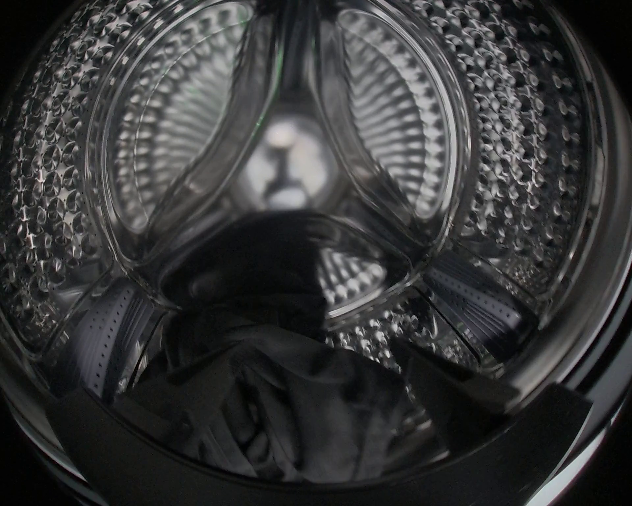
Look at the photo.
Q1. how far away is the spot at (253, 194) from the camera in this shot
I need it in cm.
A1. 13.8 cm

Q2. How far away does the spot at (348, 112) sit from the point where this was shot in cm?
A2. 11.9 cm

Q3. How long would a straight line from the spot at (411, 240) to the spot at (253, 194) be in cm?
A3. 20.8 cm

